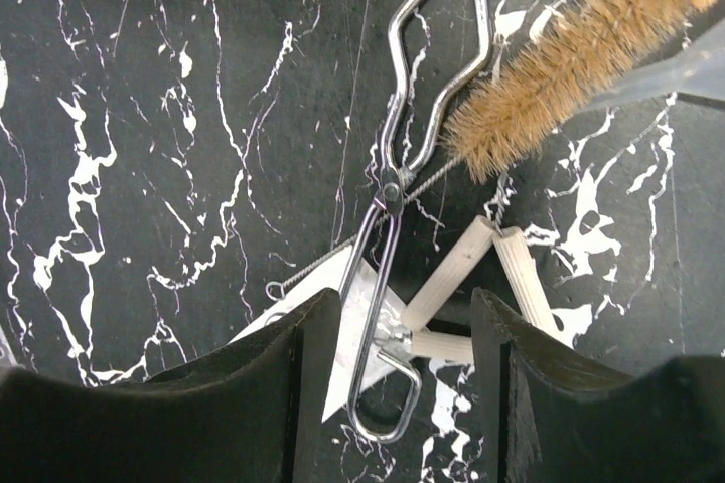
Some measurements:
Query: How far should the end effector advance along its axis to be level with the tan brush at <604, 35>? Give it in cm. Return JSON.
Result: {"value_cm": 3.8}
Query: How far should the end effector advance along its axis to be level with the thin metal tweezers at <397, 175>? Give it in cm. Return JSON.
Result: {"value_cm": 4.0}
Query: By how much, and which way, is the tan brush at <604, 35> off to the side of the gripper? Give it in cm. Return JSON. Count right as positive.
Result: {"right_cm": 5.8}
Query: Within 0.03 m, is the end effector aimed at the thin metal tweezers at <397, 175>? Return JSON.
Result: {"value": true}
